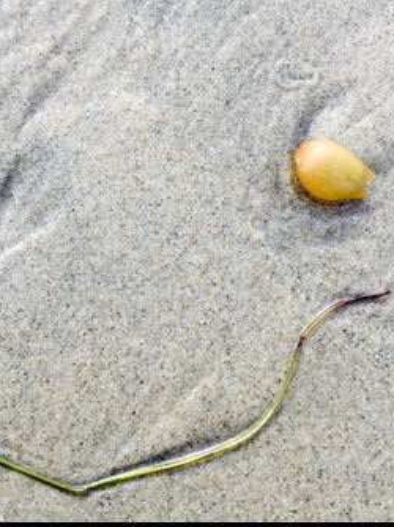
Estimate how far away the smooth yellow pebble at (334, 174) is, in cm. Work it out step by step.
Endpoints: (295, 172), (373, 172)
Physical size ≈ 3.1 cm
Apparent size = 373 - 295 = 78 px
Focal length ≈ 1260 px
Depth = focal length * physical size / apparent size = 1260 * 3.1 / 78 = 50.1 cm
